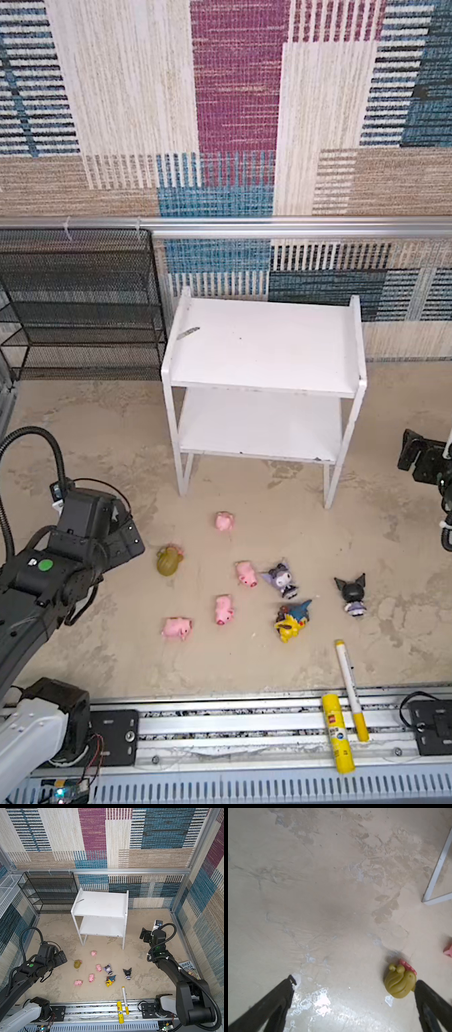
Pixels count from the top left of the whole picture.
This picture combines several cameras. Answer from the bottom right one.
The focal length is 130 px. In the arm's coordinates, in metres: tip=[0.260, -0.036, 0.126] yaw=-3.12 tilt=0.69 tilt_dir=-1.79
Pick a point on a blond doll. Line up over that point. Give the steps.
Blond doll: pixel (398, 984)
Spot straight below the gripper: (339, 964)
Gap right in the picture ≈ 0.084 m
Gap up in the picture ≈ -0.025 m
Picture right, in the arm's axes = (cos(yaw), sin(yaw)) = (cos(-3.12), sin(-3.12)) = (-1.000, -0.022)
Picture up, in the arm's axes = (-sin(yaw), cos(yaw)) = (0.022, -1.000)
Move = gap right * picture right + gap up * picture up = 0.084 * (-1.000, -0.022) + (-0.025) * (0.022, -1.000) = (-0.085, 0.023) m
New position = tip + move = (0.260, -0.036) + (-0.085, 0.023) = (0.175, -0.013) m
Distance to move = sqrt((-0.085)^2 + 0.023^2) = 0.088 m
Already lined up (within 0.02 m)? 0.088 >= 0.02, so no
